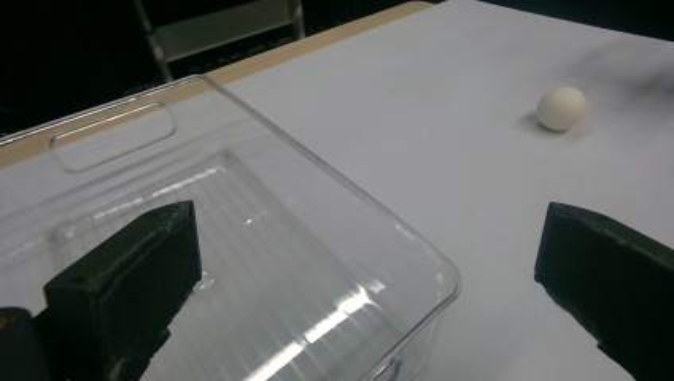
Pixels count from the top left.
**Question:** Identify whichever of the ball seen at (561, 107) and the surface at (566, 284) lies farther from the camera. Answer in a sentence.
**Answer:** Comparing the surface at (566, 284) and the ball seen at (561, 107), the more distant object is the ball seen at (561, 107).

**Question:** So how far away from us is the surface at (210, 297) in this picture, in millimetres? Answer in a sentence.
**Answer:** Relative to the camera, the surface at (210, 297) sits at a depth of 225 millimeters.

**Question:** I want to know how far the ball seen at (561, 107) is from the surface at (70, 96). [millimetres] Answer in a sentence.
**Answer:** The ball seen at (561, 107) and the surface at (70, 96) sit about 1423 millimeters from each other.

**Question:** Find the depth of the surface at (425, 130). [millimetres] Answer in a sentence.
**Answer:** From the lens, the surface at (425, 130) is about 353 millimeters away.

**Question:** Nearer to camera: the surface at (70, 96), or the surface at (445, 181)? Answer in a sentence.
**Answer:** Out of the surface at (70, 96) and the surface at (445, 181), closest to the camera is the surface at (445, 181).

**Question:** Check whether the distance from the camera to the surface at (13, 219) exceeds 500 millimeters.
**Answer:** no

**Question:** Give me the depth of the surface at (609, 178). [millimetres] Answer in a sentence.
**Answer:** The surface at (609, 178) has a depth from the camera of 289 millimeters.

